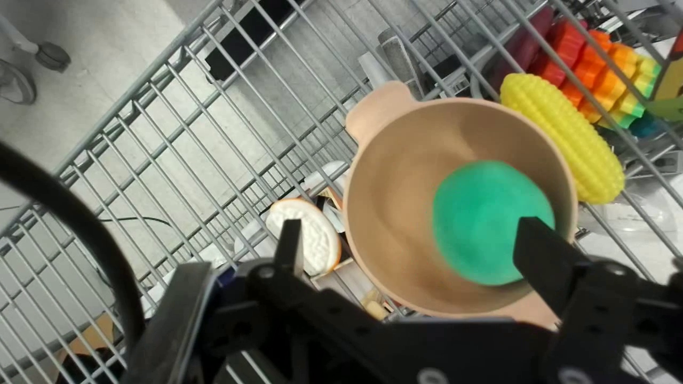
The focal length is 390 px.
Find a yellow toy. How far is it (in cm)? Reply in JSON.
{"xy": [563, 136], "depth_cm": 21.7}
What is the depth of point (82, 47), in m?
1.111
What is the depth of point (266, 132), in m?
1.020
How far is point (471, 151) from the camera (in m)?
0.232
